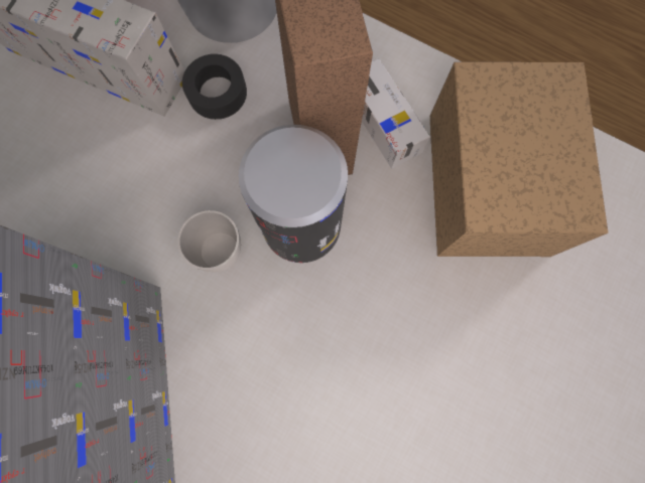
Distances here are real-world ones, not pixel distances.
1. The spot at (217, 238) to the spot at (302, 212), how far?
~13.8cm
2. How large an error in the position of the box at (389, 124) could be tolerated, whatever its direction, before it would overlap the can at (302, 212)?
~6.1cm
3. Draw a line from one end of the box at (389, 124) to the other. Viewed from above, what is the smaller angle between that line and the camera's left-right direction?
~61°
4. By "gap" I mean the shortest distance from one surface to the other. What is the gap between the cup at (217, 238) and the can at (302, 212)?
~1.5cm
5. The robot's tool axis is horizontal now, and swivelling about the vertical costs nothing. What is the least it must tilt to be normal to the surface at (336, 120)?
~0°
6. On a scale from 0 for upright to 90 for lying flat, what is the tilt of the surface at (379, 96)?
~90°
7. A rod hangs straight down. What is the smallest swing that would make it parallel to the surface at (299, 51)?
~90°
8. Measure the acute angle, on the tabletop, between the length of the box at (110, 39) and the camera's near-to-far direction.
~65°
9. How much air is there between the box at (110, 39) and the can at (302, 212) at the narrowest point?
~12.8cm
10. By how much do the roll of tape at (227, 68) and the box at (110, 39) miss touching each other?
~0.5cm
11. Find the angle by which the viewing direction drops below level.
~77°
